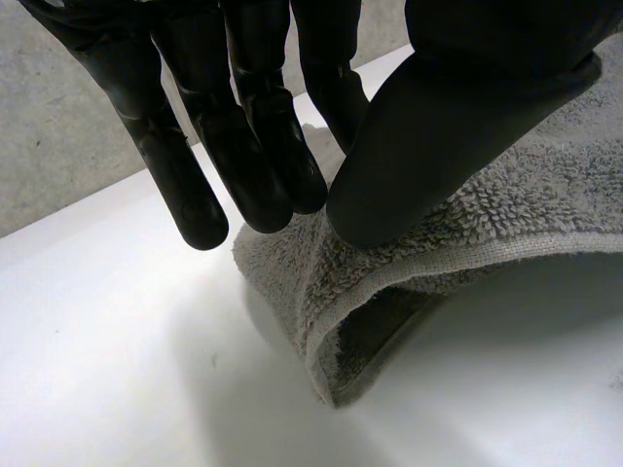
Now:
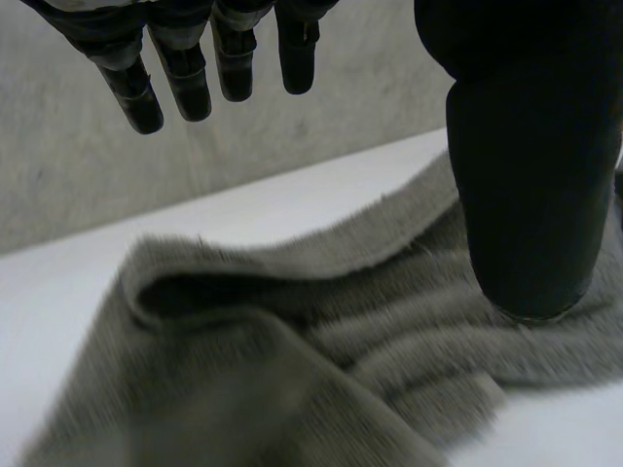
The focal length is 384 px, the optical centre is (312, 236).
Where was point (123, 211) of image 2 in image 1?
[124, 168]
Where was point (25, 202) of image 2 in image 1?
[31, 172]
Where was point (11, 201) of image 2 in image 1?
[17, 173]
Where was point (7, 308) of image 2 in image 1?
[46, 264]
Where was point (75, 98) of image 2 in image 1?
[54, 59]
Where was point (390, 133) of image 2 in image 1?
[365, 53]
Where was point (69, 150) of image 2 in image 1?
[60, 113]
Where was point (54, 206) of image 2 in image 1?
[59, 172]
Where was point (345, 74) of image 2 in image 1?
out of view
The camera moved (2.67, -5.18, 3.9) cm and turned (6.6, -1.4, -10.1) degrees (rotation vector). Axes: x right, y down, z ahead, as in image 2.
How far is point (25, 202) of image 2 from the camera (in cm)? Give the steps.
Match in image 1: (31, 172)
Lens distortion: small
With the camera's turn undone = (31, 172) rotated by (-6.6, 1.4, 10.1) degrees = (61, 172)
Shift in x = 61 − 25 = 36 px
Pixels from centre = 61 − 312 = -251 px
Depth = (focal length × move right − pixels from centre × move ahead) / shift = (384 × 2.67 − (-251) × 3.9) / 36 = (1025.28 − (-978.9)) / 36 = 2004.18 / 36 = 55.7 cm
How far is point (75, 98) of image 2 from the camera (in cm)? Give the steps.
Match in image 1: (54, 59)
Lens distortion: small
With the camera's turn undone = (54, 59) rotated by (-6.6, 1.4, 10.1) degrees = (109, 74)
Shift in x = 109 − 75 = 34 px
Pixels from centre = 109 − 312 = -203 px
Depth = (focal length × move right − pixels from centre × move ahead) / shift = (384 × 2.67 − (-203) × 3.9) / 34 = (1025.28 − (-791.7)) / 34 = 1816.98 / 34 = 53.4 cm
